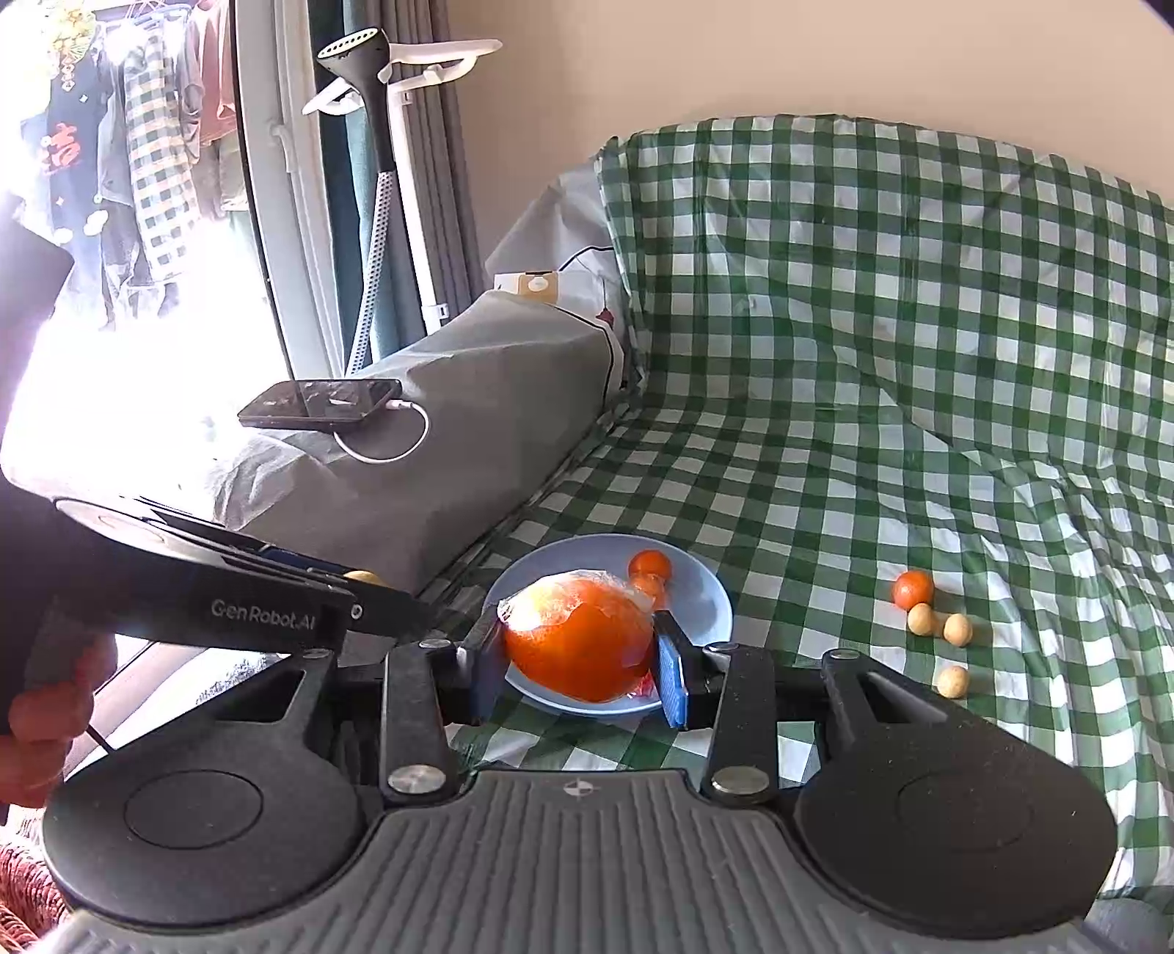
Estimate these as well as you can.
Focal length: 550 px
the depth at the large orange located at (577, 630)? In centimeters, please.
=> It's about 11.9 centimeters away.
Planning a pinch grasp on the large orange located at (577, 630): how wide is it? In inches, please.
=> The large orange located at (577, 630): about 1.3 inches.
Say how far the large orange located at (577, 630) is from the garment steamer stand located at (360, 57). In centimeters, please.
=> The distance is about 88.7 centimeters.
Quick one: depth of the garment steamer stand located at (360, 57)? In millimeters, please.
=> Approximately 581 millimeters.
